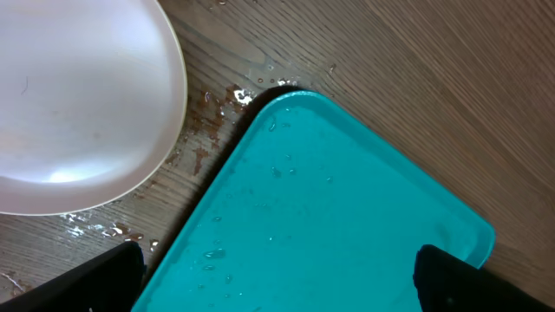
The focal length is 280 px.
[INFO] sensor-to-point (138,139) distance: 21.9 cm
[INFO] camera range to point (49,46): 18.8 cm
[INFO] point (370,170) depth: 30.9 cm
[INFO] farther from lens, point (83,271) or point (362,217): Point (362,217)
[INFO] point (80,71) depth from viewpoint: 19.7 cm
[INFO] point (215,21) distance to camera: 21.9 cm
